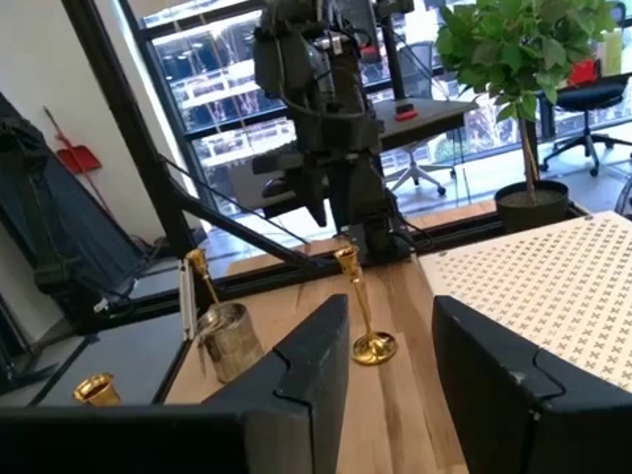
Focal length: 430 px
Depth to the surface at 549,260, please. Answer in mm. I'd say 409 millimeters.
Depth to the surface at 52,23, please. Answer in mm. I'd say 3467 millimeters.
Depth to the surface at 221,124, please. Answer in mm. I'd say 3888 millimeters.
